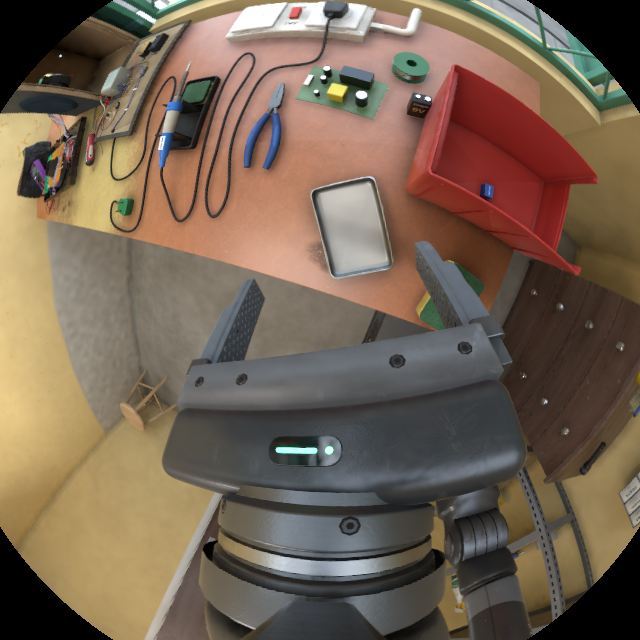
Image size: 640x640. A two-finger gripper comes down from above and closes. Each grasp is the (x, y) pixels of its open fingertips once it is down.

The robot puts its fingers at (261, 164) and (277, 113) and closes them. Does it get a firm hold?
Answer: No

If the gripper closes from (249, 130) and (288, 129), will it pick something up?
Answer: Yes

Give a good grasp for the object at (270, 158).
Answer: [[252, 124], [291, 124]]

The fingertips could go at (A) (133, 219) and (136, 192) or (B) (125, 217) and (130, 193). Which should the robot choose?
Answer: B

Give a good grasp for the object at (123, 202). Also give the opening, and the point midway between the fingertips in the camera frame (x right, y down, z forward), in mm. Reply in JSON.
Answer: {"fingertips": [[126, 219], [128, 193]], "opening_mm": 59, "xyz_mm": [-405, -239, 321]}

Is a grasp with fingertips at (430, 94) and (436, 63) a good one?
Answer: No

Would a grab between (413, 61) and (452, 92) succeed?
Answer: No

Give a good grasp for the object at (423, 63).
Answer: [[385, 62], [433, 78]]

